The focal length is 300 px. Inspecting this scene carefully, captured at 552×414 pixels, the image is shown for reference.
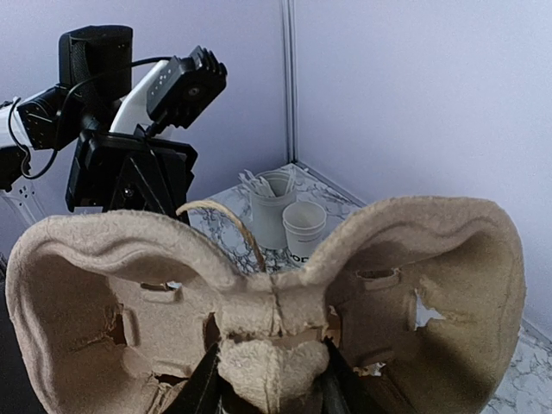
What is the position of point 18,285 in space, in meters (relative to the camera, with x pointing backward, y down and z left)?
(-0.081, 0.031, 0.094)

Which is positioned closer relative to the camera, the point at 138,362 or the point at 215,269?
the point at 215,269

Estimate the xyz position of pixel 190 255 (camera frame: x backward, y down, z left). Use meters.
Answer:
(-0.073, 0.013, 0.020)

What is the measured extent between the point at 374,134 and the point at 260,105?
37.9 centimetres

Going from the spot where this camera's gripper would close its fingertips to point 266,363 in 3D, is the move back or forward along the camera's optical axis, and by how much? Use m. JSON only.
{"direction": "back", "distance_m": 0.026}

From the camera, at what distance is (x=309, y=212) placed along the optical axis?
0.618m

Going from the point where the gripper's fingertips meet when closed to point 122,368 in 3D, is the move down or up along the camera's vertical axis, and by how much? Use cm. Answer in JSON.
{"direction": "down", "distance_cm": 2.7}

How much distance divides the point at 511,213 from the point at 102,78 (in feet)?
2.250

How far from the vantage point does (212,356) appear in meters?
0.081

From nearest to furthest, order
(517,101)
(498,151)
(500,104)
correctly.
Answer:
1. (517,101)
2. (500,104)
3. (498,151)

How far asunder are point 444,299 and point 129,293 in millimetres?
143

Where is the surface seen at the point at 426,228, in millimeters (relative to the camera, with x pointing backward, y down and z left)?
(-82, 7, -48)

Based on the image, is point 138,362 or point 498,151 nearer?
point 138,362

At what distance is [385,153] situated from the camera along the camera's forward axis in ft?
2.329

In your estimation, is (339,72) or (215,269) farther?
(339,72)

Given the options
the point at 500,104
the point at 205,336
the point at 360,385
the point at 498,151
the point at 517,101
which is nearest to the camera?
the point at 360,385

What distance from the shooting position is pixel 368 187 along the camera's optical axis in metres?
0.810

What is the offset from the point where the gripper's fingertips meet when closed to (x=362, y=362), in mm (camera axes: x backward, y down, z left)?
(-18, 16, -39)

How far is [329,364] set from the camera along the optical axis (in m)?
0.076

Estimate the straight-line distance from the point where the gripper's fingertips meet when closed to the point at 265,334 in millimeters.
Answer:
27

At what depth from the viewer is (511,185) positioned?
1.456 ft

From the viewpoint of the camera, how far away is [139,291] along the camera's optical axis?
0.118 meters

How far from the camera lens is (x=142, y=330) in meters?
0.120

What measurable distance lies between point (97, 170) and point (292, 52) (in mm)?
832

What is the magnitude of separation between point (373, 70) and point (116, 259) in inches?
28.27

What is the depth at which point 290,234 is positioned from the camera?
1.988 feet

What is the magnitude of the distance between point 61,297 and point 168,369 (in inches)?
2.21
